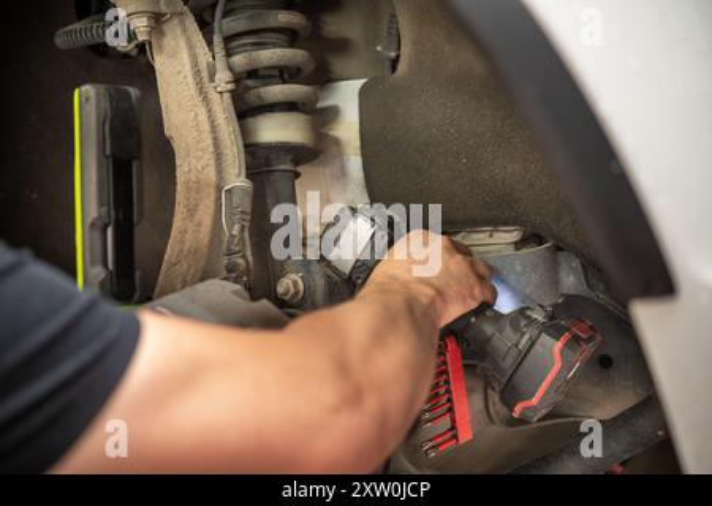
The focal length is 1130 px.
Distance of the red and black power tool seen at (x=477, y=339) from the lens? About 88.0cm.
